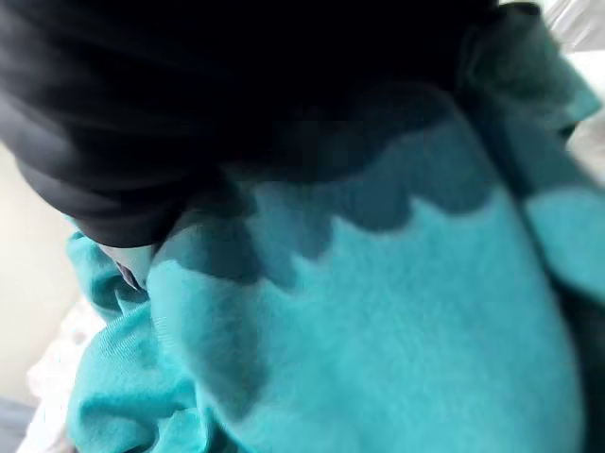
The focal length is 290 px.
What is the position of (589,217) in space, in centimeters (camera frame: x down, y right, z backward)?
(-0.4, 6.4, -6.1)

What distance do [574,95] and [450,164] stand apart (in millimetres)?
57

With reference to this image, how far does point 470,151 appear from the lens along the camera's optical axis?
0.207 ft

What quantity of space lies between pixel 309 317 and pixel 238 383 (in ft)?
0.070

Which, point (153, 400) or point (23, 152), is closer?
point (23, 152)

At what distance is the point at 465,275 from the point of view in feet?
0.198

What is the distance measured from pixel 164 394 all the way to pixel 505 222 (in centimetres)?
9.5

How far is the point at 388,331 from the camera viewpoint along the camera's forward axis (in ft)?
0.202

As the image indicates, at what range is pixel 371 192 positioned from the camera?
6.4 centimetres

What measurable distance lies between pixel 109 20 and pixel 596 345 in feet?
0.343

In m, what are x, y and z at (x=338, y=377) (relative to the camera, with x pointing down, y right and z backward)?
(0.031, 0.010, -0.062)

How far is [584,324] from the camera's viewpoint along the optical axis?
0.060 metres

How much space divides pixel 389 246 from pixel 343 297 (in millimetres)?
15

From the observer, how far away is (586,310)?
2.37 inches

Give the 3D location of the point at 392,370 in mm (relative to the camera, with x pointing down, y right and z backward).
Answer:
(28, 21, -61)

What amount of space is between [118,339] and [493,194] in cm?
10.6

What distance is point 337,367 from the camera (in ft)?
0.205

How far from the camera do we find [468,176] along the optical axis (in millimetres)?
62

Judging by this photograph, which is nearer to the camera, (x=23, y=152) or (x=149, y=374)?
(x=23, y=152)

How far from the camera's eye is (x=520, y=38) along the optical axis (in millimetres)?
78
